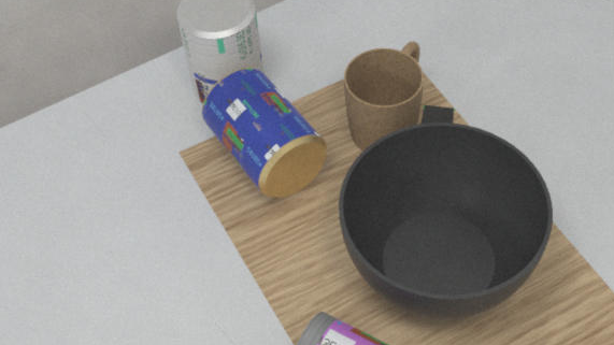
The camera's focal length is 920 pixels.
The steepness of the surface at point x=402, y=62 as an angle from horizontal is 89 deg.
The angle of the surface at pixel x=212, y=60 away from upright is 0 deg.
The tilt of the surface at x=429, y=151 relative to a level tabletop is 77 deg.
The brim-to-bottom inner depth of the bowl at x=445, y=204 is 8.6 cm.
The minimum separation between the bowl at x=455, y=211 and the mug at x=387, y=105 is 3.5 cm.
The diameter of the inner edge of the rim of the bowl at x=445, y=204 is 16.5 cm.
